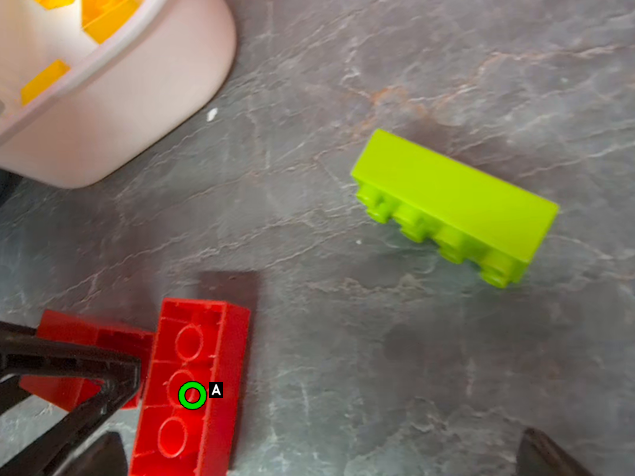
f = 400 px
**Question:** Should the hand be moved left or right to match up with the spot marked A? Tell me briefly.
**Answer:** Pretty sure it's left.

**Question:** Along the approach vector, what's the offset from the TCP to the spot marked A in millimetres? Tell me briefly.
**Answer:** About 48 mm, forward only.

